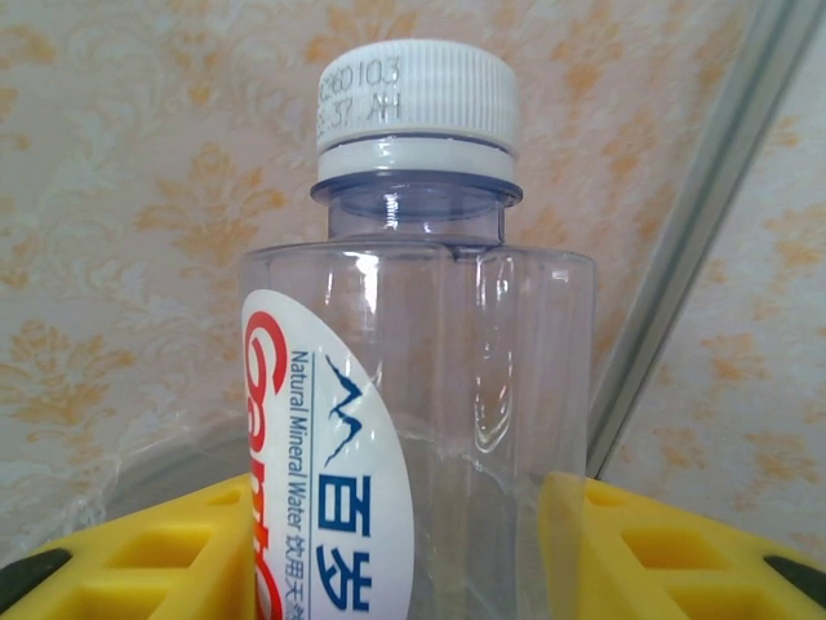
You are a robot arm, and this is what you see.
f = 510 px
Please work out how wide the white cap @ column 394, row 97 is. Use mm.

17 millimeters

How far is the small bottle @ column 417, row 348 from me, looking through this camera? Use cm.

6.2 centimeters

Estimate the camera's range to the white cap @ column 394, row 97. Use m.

0.067 meters

